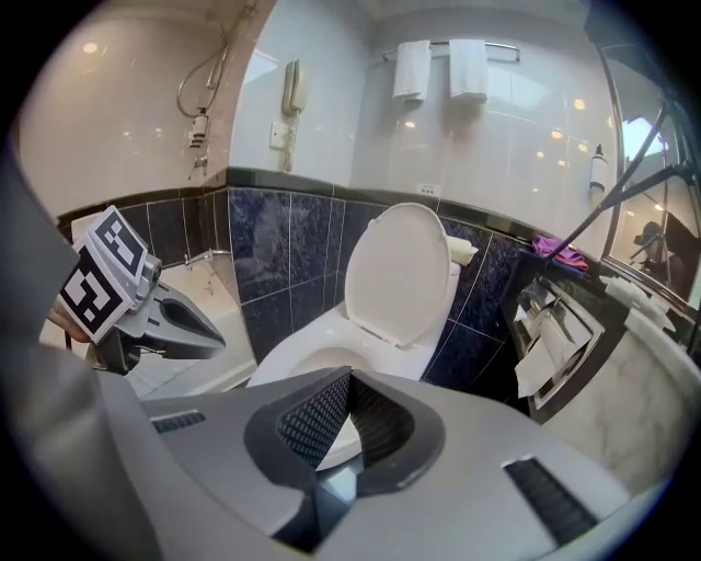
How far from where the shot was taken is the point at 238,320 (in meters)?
0.600

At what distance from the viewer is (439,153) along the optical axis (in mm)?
496

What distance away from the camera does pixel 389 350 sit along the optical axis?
49.1cm

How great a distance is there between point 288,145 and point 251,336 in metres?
0.762

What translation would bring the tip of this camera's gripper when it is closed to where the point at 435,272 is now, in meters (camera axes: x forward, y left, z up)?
(0.352, -0.257, 0.096)

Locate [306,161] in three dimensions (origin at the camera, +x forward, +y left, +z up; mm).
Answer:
(545, 176, 490)

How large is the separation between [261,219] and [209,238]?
16.99 inches

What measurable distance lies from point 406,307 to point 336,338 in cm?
25.4

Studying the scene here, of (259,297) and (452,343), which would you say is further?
(452,343)

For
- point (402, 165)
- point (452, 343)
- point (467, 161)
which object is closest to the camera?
point (467, 161)

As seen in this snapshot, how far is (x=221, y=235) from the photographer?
50.8 cm

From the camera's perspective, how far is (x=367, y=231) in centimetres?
56.3

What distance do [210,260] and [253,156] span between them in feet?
2.134

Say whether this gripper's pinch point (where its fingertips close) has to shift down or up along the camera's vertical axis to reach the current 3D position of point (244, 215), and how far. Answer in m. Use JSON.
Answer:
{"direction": "up", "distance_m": 0.286}

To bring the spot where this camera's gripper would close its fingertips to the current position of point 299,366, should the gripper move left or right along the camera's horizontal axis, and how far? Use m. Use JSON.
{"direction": "left", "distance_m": 0.151}

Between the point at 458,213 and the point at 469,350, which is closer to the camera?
the point at 458,213

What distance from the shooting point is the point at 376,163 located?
2.152 feet

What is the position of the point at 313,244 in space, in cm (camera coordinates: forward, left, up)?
(76.1, 17.8, 19.9)

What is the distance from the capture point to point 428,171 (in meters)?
0.545

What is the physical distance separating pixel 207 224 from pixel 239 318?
0.521 meters

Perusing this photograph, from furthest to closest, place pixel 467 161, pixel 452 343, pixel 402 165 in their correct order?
pixel 452 343 > pixel 402 165 > pixel 467 161

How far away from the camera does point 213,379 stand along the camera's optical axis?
562 mm

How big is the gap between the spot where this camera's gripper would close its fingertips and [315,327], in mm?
481

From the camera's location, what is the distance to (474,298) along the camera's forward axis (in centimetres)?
58.3

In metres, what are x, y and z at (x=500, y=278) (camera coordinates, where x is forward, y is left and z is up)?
(0.505, -0.567, 0.030)

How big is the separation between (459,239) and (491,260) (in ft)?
0.511

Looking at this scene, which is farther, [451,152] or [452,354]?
[452,354]
